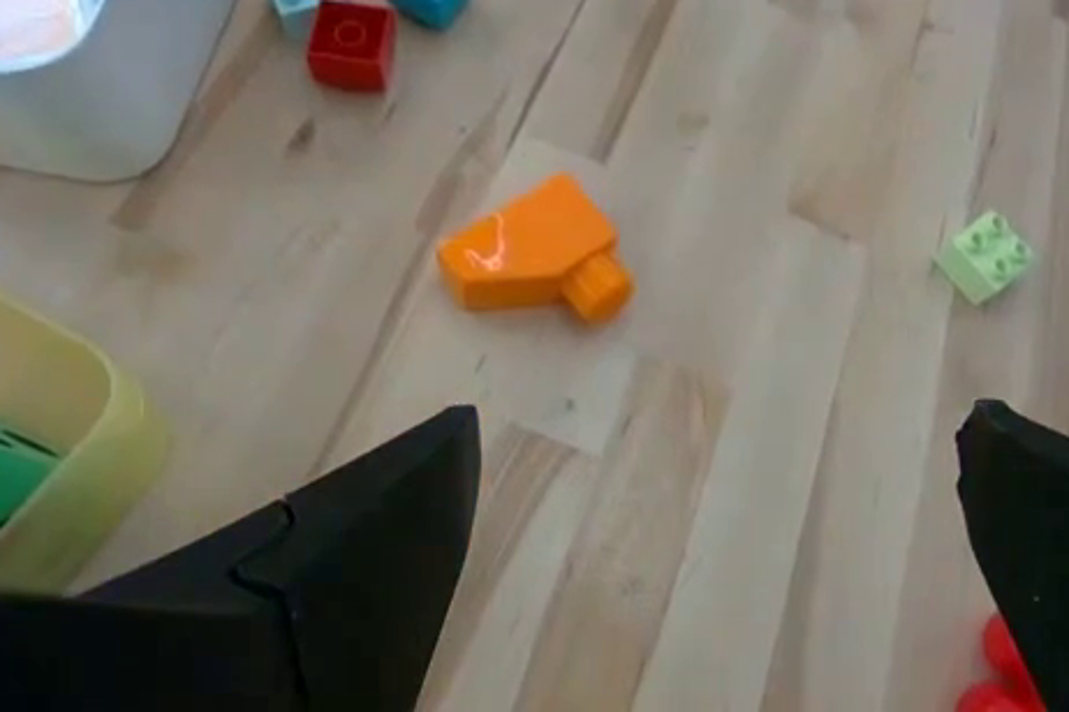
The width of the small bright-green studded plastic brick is 0.036 m.
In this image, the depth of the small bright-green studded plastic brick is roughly 0.348 m.
